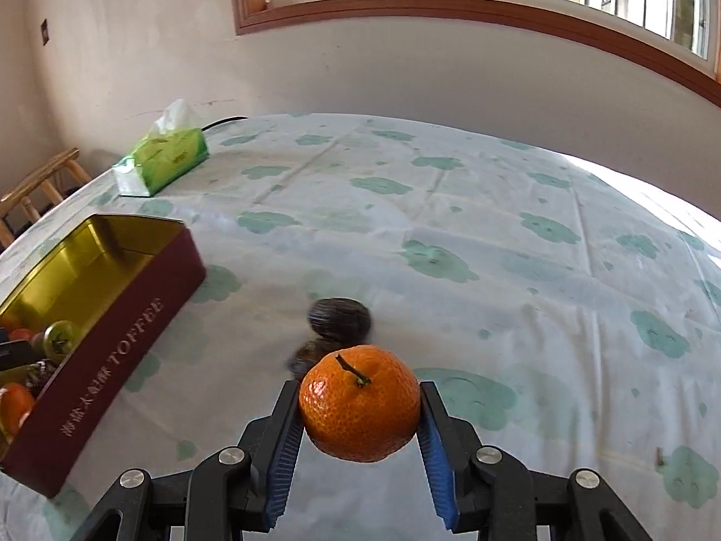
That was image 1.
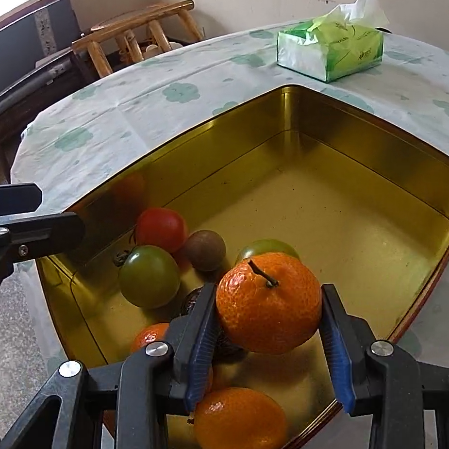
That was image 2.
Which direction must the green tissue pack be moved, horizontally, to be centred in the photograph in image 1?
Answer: Right
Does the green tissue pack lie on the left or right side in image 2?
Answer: Right
